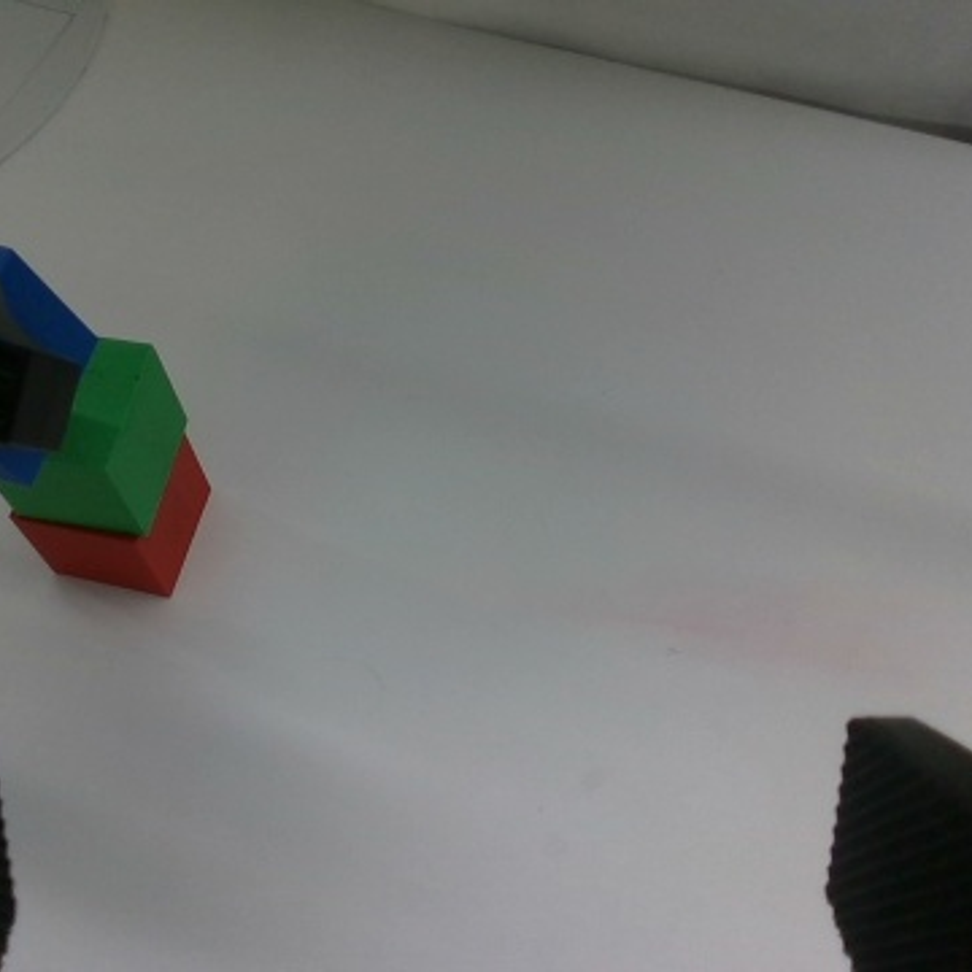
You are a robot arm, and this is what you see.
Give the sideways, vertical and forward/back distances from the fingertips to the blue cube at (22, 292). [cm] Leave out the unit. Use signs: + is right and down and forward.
[-11.5, -0.1, +26.2]
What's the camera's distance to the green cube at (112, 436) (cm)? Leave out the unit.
40.0
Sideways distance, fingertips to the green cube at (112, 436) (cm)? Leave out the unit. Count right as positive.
-9.6
